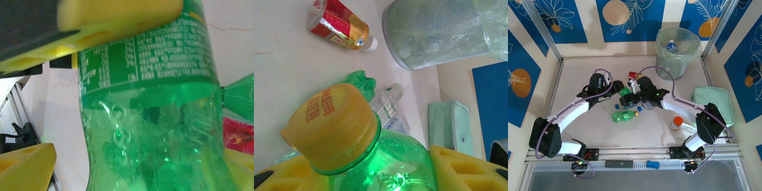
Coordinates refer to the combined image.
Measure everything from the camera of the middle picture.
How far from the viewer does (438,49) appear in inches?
14.82

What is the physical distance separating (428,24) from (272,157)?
14.65 inches

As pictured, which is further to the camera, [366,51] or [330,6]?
[366,51]

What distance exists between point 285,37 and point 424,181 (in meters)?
0.262

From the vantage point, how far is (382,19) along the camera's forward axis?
428 millimetres

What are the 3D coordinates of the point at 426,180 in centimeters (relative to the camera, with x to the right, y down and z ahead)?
(2.0, 3.7, 6.7)

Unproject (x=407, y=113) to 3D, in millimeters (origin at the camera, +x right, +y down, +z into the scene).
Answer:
(75, 53, 455)

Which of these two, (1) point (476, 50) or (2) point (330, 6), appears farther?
(1) point (476, 50)

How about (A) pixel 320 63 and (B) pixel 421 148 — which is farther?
(A) pixel 320 63

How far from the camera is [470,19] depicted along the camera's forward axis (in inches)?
11.67

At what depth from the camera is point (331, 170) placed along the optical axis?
0.177 ft

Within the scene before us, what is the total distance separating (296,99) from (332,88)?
0.194m

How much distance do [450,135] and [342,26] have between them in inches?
17.11

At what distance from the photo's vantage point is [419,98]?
0.528 m

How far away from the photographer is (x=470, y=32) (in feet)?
1.030

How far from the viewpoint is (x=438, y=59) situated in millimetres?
414

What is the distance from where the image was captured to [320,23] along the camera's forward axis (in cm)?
23.3
